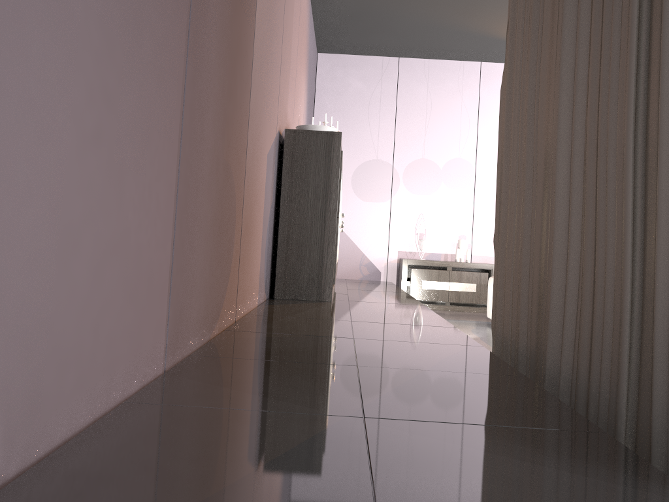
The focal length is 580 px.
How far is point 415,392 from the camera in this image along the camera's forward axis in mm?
1426

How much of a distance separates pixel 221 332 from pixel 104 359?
111 centimetres

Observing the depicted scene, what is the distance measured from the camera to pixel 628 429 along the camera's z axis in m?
1.43

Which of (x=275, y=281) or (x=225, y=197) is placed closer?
(x=225, y=197)

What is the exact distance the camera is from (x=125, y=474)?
0.84 metres

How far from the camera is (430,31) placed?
6190 millimetres

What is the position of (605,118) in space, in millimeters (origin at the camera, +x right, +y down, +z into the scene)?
(769, -294, 1643)

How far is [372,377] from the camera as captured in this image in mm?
1565

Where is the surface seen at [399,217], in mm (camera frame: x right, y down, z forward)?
(785, -61, 6991)

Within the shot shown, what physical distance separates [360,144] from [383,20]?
157 centimetres

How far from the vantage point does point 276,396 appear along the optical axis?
1314mm

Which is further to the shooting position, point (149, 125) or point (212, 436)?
point (149, 125)

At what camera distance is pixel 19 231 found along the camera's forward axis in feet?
2.58

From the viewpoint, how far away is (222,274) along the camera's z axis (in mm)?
2168

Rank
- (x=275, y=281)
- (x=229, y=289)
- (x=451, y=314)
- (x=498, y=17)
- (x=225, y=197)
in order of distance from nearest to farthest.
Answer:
1. (x=225, y=197)
2. (x=229, y=289)
3. (x=275, y=281)
4. (x=498, y=17)
5. (x=451, y=314)

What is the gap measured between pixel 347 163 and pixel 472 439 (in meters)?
6.04

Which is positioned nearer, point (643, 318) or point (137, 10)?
point (137, 10)

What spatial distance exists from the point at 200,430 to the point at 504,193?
1.90 meters

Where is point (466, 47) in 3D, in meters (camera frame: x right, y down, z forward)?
(1.51, -1.99, 6.59)

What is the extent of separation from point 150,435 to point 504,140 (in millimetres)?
2066

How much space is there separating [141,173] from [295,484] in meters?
0.73

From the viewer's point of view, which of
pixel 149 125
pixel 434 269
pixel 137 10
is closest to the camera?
pixel 137 10

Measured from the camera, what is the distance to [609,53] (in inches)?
64.9
